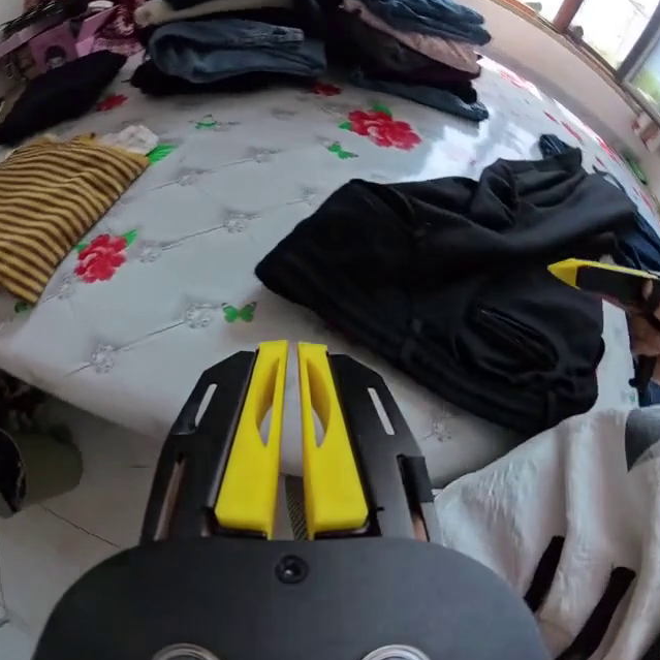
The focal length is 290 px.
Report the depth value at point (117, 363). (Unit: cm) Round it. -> 28
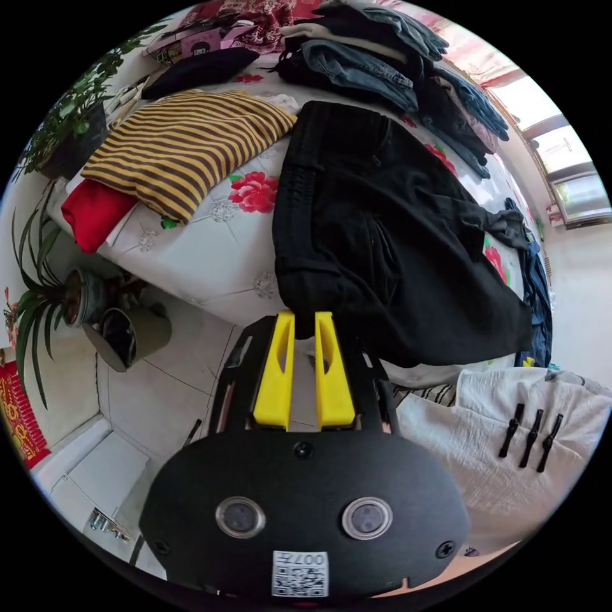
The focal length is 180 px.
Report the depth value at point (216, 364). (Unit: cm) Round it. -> 104
